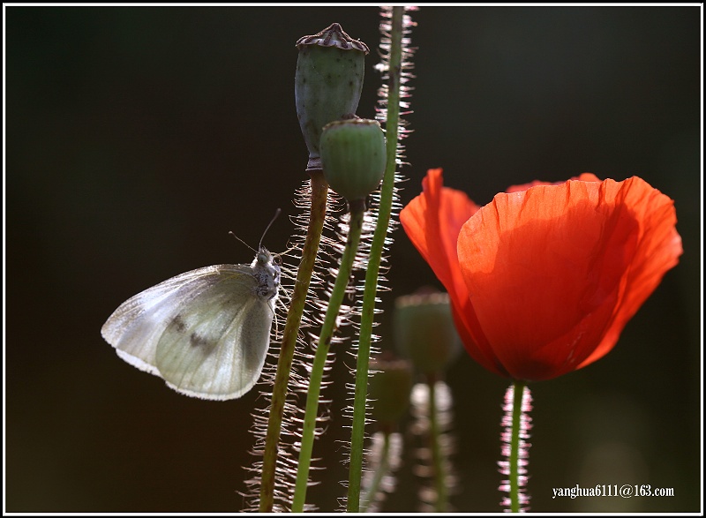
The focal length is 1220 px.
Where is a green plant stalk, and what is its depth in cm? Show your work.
Position in the image: (375, 267)
Opposite edges: (350, 511), (403, 10)
Size in the image = √((403 − 350)² + (511 − 10)²) = 504 px
Physical size ≈ 7.4 cm
Depth = focal length × physical size / size in the image = 1220 × 7.4 / 504 = 17.9 cm
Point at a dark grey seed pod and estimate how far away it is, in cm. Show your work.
Position in the image: (327, 83)
Opposite edges: (308, 168), (338, 25)
Size in the image = √((338 − 308)² + (168 − 25)²) = 146 px
Physical size ≈ 2.3 cm
Depth = focal length × physical size / size in the image = 1220 × 2.3 / 146 = 19.2 cm
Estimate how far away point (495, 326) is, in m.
0.206
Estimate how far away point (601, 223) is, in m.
0.201
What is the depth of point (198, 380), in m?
0.270
